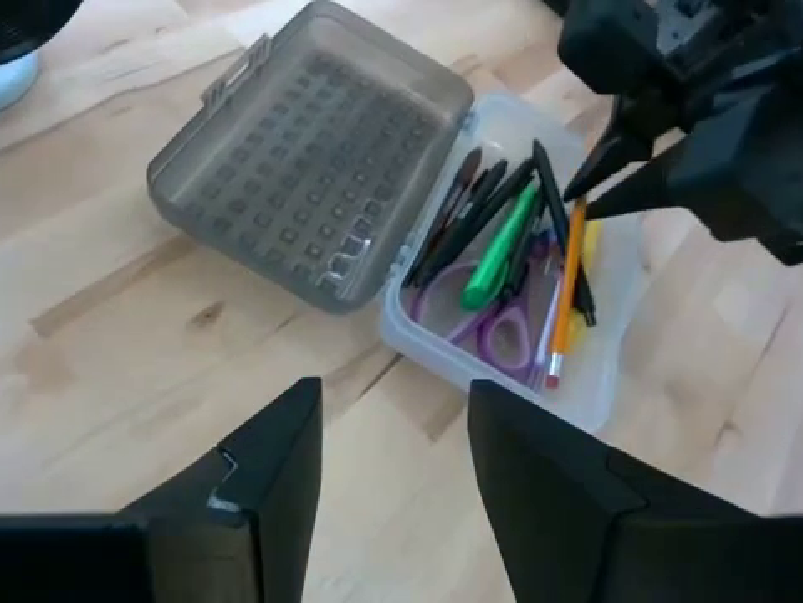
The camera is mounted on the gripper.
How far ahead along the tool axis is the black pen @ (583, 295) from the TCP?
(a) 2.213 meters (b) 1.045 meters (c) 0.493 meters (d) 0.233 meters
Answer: d
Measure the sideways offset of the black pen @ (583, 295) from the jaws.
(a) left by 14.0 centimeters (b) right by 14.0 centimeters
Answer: b
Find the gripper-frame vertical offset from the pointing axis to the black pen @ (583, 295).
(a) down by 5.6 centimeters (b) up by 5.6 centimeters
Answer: a
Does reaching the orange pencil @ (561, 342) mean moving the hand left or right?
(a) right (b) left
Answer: a
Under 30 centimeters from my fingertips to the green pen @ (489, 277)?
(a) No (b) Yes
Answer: b
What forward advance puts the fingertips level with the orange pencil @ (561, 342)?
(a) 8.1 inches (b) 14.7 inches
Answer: a
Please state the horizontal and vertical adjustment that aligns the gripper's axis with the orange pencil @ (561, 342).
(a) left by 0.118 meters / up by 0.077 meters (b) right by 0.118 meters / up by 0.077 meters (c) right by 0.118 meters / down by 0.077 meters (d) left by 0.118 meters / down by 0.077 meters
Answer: c
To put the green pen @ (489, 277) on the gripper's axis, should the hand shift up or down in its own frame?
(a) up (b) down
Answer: b
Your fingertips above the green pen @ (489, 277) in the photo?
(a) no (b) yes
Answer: a
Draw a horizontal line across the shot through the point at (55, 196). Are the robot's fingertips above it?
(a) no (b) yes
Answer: a
